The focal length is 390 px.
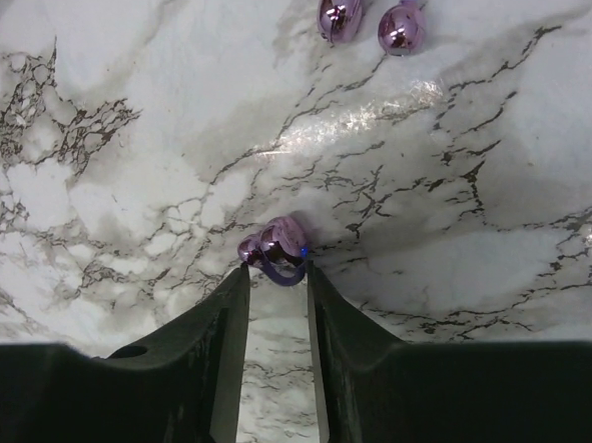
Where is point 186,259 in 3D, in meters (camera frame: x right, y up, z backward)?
(-0.051, -0.018, -0.183)

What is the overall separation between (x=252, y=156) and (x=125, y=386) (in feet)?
0.37

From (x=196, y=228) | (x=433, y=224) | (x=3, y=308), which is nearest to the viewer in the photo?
(x=433, y=224)

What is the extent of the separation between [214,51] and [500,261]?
4.75 inches

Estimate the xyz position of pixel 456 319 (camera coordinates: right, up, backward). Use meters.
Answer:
(0.054, -0.033, -0.131)

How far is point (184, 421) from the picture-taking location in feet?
0.20

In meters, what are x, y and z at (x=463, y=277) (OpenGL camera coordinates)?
(0.054, -0.018, -0.126)

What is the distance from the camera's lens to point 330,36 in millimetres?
110

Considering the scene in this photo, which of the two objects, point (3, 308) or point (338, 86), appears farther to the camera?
point (3, 308)

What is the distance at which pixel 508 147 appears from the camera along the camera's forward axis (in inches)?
4.31

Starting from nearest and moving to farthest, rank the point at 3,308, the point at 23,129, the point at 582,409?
the point at 582,409 → the point at 23,129 → the point at 3,308

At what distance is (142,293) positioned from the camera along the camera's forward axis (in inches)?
8.15

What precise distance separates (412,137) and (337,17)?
0.04 metres

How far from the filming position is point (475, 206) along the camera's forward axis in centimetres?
11.8

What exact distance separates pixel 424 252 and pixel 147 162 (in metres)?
0.12

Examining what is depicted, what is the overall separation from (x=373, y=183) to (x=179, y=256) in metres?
0.10

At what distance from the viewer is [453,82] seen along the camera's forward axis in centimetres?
11.1

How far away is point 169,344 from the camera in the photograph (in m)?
0.08

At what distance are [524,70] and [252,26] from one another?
0.09 m

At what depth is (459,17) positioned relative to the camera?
4.17 inches

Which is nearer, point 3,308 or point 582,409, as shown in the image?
point 582,409

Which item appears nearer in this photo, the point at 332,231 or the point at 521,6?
the point at 521,6

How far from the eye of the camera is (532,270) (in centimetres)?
11.6
